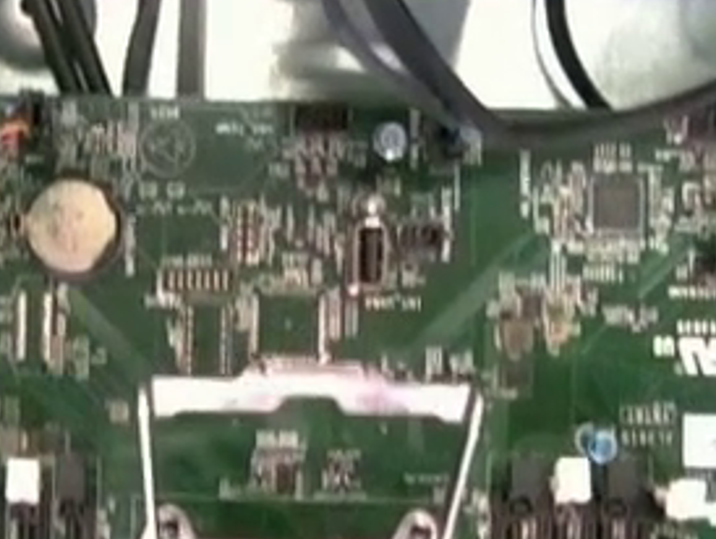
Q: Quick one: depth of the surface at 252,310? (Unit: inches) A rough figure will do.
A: Approx. 9 in
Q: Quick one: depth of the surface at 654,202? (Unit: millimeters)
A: Approx. 245 mm
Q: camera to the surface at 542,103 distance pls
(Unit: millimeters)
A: Approx. 256 mm
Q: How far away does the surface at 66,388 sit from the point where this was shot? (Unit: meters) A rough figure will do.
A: Approx. 0.23 m
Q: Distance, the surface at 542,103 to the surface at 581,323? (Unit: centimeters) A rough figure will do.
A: Approx. 5 cm
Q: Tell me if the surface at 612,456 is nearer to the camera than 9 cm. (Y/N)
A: N
